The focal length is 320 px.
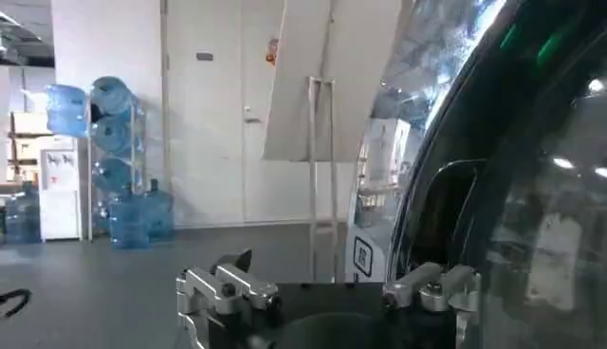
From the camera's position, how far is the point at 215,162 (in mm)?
3261

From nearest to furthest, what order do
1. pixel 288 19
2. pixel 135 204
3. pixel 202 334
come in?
pixel 202 334 → pixel 288 19 → pixel 135 204

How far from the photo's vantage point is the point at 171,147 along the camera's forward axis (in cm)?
314.1

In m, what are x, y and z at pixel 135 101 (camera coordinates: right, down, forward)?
(-1.539, -0.704, 2.789)

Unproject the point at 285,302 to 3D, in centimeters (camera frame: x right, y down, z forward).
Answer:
(-1.0, 5.4, 14.1)

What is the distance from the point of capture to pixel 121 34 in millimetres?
2930

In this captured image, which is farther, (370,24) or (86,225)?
(86,225)

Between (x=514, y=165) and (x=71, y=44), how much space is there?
370.9 centimetres

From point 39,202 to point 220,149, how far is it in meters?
1.574

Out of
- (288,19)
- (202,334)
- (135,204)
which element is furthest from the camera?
(135,204)

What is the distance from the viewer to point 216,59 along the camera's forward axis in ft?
10.509

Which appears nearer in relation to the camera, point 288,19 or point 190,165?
point 288,19

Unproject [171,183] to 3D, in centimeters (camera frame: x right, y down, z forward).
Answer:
(-137.3, 2.8, 316.2)

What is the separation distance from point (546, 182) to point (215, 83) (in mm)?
3376

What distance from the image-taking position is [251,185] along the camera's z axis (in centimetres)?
335.5

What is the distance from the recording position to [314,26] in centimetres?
137.4

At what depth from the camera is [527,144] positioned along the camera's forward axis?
185mm

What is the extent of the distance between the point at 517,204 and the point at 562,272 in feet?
0.142

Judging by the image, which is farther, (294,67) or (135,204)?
(135,204)

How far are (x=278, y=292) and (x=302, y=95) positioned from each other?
1341mm

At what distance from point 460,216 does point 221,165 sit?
3239mm

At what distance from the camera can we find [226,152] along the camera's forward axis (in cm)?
327.9

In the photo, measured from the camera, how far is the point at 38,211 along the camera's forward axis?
2590mm
